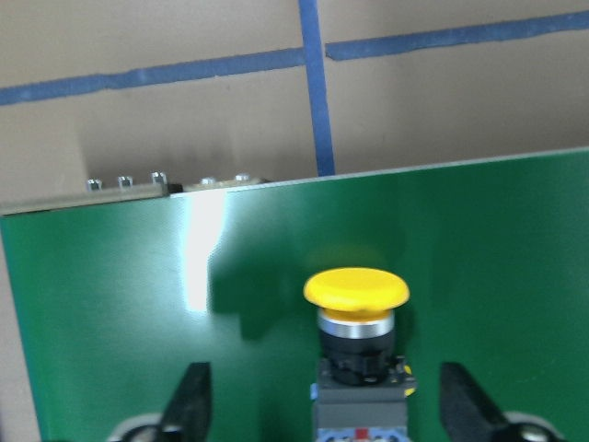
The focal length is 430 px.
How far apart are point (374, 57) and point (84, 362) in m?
0.214

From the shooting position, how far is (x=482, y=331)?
0.606 ft

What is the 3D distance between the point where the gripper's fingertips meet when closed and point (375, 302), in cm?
3.2

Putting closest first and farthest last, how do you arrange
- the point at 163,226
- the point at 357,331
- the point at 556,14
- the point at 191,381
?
the point at 191,381 < the point at 357,331 < the point at 163,226 < the point at 556,14

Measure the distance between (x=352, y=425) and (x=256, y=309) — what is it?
0.060 m

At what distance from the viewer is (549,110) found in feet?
0.793

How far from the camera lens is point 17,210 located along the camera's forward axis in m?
0.182

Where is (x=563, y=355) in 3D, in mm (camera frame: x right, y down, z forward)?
(116, 58, 185)

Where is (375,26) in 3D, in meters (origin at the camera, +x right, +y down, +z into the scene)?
(0.044, -0.110, 0.239)

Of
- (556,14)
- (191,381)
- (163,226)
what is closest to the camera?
(191,381)

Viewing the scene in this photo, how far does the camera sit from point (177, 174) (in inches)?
9.81

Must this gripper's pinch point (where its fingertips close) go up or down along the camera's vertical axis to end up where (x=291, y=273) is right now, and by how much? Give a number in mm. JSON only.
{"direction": "up", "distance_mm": 35}

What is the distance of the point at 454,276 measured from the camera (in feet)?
0.601

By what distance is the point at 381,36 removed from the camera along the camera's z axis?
0.239 metres

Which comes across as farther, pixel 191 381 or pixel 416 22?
pixel 416 22

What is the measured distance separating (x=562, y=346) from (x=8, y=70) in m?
0.321

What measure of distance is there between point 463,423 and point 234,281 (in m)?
0.103

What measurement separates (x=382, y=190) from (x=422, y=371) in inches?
3.21

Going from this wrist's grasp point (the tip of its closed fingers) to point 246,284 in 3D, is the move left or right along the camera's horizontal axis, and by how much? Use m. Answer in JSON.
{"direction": "left", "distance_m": 0.034}

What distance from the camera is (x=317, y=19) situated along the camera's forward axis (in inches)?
9.41

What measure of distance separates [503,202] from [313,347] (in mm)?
102

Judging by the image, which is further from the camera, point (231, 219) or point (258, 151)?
point (258, 151)

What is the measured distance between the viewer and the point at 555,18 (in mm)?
236

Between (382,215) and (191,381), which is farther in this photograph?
(382,215)

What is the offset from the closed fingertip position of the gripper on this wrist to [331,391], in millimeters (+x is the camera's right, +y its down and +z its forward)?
(1, 6, 1)

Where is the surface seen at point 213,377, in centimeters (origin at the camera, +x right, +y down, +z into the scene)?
(-3.7, 6.9, 19.0)

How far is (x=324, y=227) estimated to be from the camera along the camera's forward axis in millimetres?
182
